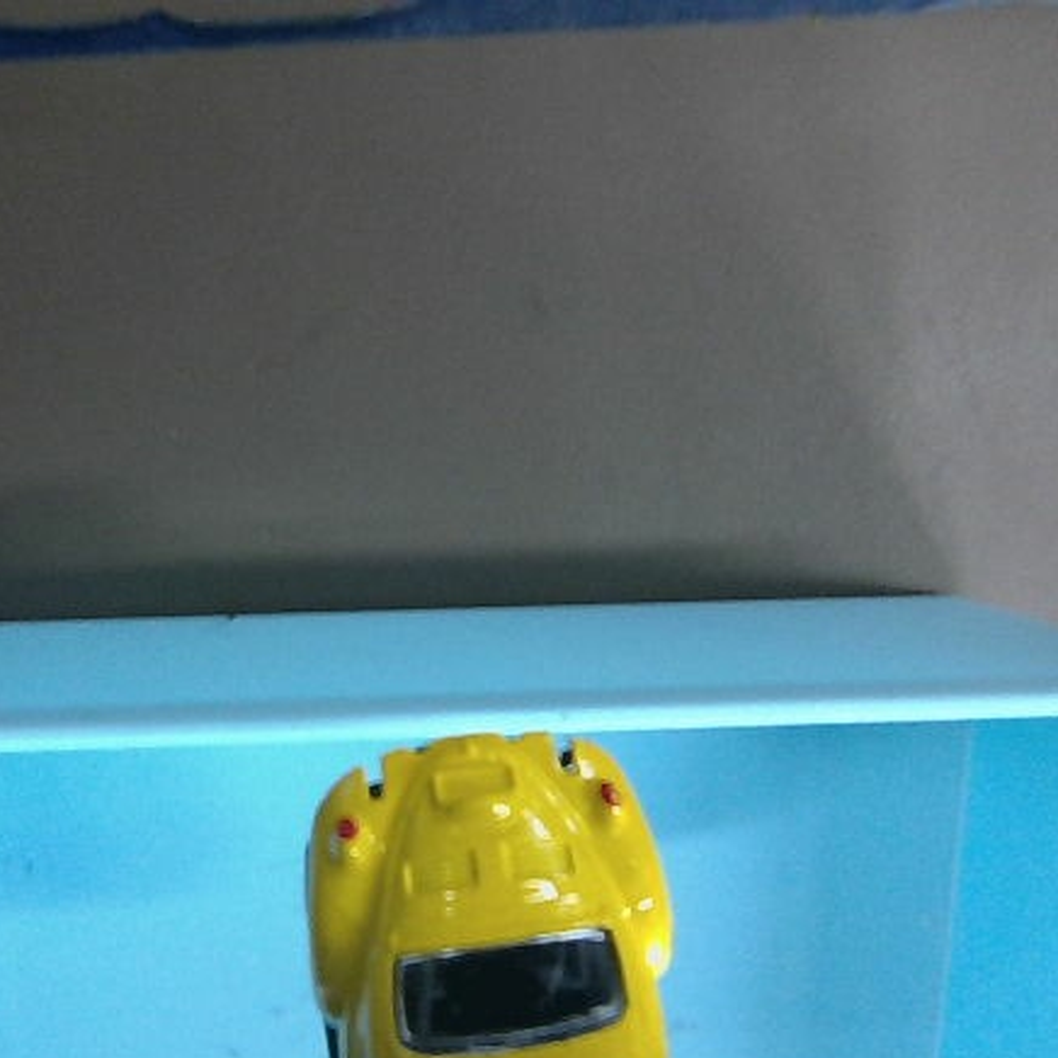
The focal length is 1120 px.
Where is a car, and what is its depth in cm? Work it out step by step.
Position in the image: (486, 884)
Endpoints: (312, 951), (671, 948)
Apparent size = sqrt((671 - 312)**2 + (951 - 948)**2) = 359 px
Physical size ~ 4.3 cm
Distance from the camera = focal length * physical size / apparent size = 1120 * 4.3 / 359 = 13.4 cm
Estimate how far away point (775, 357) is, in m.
0.285
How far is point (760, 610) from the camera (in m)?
0.284
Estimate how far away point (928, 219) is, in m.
0.279
